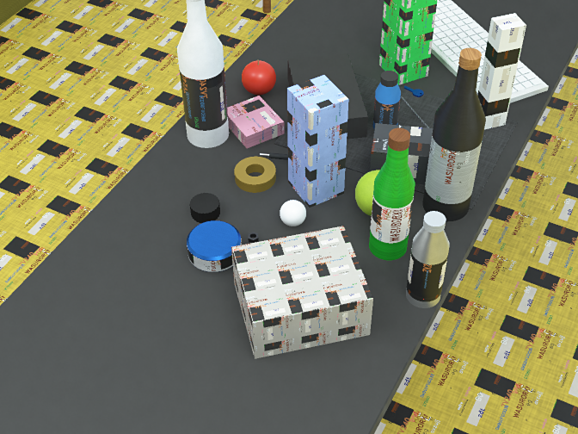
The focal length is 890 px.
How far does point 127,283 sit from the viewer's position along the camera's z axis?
136.8cm

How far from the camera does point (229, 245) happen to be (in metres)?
1.374

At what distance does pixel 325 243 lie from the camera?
1.309m

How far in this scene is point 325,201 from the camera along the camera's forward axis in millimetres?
1489

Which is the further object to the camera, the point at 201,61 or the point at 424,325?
the point at 201,61

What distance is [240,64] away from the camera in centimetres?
176.2

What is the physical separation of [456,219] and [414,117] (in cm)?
26.7

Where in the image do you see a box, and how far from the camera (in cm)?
(254, 121), 158.9 cm

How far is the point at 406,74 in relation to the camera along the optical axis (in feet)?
5.572

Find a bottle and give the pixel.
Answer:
(387,99)

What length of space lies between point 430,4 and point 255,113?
37.1 centimetres

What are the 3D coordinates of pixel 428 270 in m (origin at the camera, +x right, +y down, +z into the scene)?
(0.199, 0.076, 1.269)

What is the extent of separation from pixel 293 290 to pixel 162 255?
26.6 cm

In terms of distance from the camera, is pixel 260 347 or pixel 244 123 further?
pixel 244 123

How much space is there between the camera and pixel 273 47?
5.903 ft

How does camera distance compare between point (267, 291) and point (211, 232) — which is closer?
point (267, 291)

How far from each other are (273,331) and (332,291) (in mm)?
99

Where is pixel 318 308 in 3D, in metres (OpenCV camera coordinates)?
(0.041, 0.126, 1.224)

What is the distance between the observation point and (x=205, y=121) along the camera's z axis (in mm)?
1544
